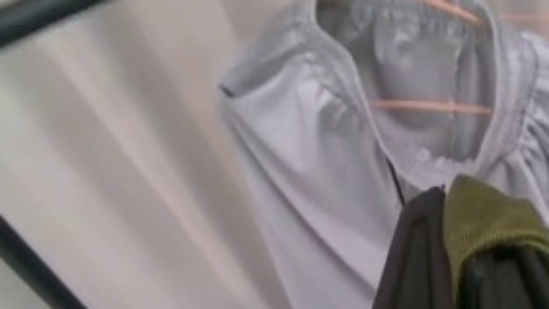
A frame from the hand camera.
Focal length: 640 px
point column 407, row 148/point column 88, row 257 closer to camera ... point column 407, row 148
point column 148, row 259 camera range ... 1.4 meters
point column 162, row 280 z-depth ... 1.5 meters
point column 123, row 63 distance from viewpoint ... 1.2 meters
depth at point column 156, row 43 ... 1.2 meters
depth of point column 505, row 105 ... 0.5 meters
